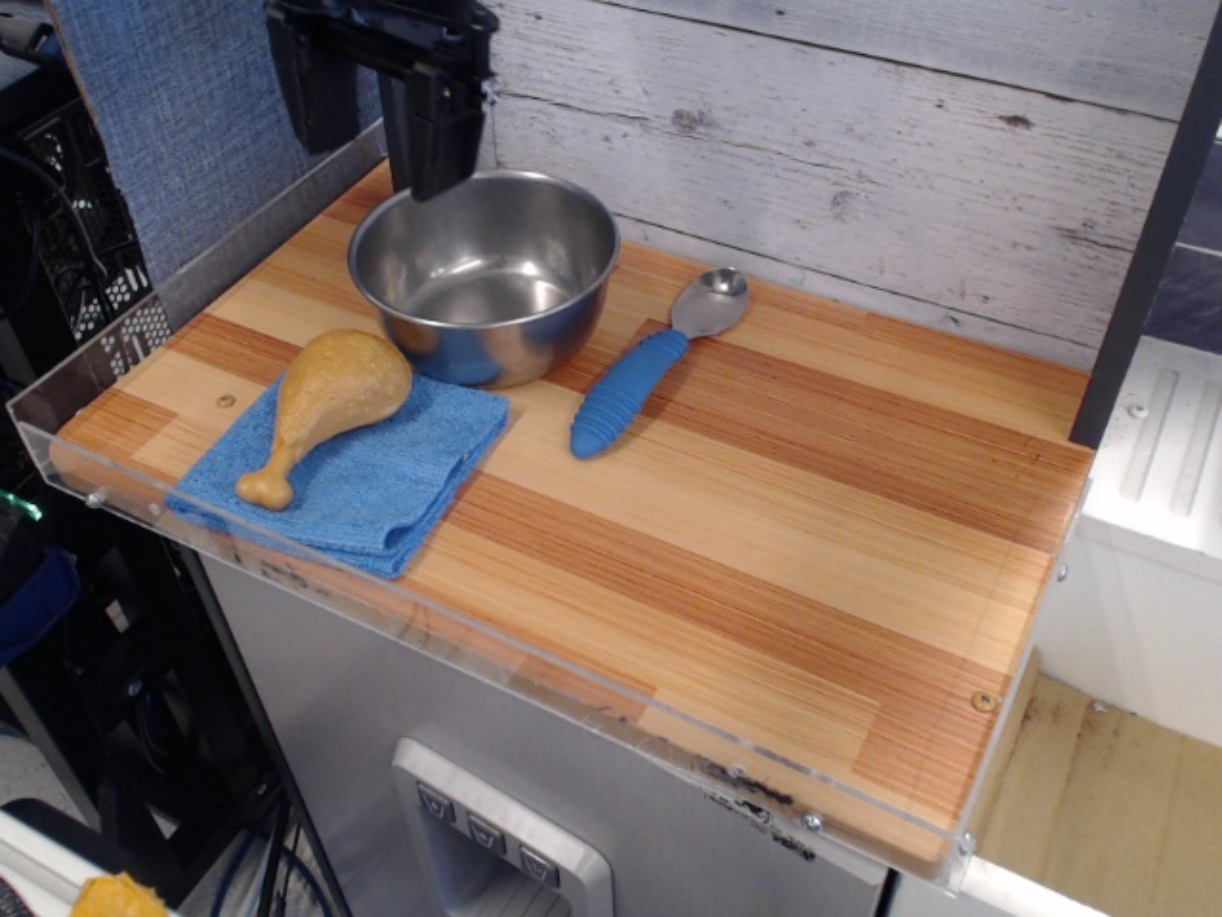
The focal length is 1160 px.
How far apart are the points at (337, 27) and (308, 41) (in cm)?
1.2
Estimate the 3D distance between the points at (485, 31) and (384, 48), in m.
0.046
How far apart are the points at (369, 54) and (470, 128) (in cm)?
4.2
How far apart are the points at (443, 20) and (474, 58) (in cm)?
1.5
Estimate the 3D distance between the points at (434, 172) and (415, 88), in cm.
3.0
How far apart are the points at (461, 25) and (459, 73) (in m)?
0.018
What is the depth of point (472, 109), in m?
0.385
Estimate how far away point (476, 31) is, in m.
0.367
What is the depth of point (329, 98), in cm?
43.1
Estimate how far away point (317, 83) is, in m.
0.423
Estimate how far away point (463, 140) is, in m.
0.414
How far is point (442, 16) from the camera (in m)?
0.371
